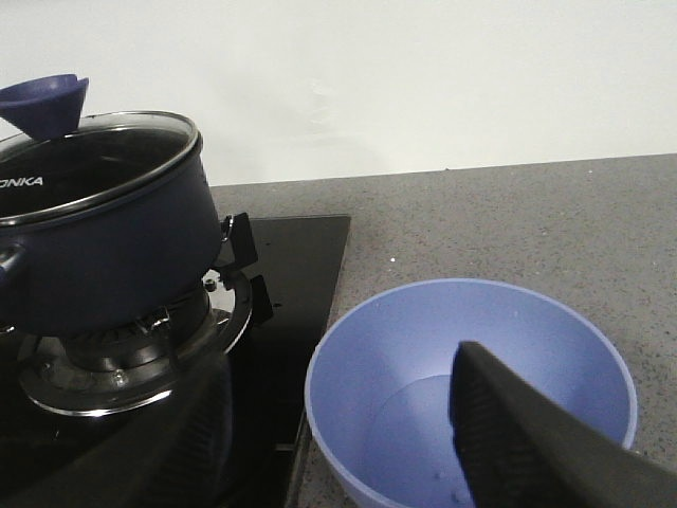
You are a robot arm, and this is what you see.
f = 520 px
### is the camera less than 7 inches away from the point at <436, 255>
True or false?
False.

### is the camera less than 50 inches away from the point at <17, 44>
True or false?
True.

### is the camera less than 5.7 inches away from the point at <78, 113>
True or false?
False.

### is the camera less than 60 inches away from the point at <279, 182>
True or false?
True.

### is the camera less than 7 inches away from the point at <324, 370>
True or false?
False.

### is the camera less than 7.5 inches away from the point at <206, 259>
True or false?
False.

